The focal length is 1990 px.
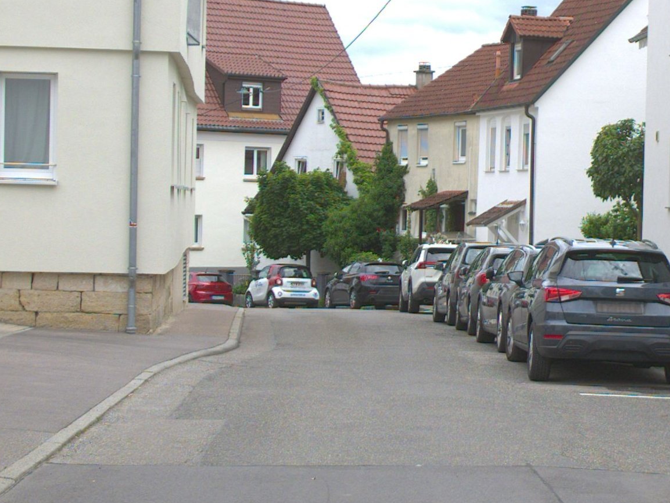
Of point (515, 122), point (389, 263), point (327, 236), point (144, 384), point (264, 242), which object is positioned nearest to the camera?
point (144, 384)

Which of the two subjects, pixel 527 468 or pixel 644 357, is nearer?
pixel 527 468

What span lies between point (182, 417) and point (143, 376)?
3.56 meters

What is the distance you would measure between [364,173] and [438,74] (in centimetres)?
604

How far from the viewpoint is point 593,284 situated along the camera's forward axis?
20.6 metres

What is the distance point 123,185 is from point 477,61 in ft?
145

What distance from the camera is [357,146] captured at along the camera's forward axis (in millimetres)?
73572

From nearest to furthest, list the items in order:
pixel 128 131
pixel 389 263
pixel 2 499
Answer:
pixel 2 499 < pixel 128 131 < pixel 389 263

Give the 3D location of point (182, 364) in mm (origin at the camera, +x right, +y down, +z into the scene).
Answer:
(-1673, 1234, 21988)

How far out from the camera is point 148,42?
26.7 m

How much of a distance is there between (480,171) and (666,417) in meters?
46.3

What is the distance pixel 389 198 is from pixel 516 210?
11.4 m

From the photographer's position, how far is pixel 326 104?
75013 millimetres

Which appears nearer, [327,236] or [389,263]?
[389,263]

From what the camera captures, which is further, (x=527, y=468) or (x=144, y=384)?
(x=144, y=384)

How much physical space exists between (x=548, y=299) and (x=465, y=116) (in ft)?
143

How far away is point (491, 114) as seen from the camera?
6264 centimetres

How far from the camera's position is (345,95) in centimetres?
7399

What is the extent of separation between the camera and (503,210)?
61771 mm

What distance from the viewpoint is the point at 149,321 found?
26908 mm

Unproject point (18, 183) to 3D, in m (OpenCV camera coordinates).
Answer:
(-4.22, -0.90, 26.68)

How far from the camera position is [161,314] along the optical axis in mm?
27043

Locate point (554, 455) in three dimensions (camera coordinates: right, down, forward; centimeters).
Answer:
(150, 139, 1362)
